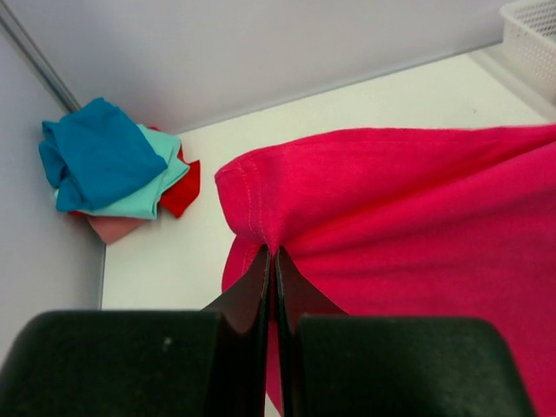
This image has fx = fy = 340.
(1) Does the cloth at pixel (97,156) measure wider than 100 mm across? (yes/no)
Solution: Yes.
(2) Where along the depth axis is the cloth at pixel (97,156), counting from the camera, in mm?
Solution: 603
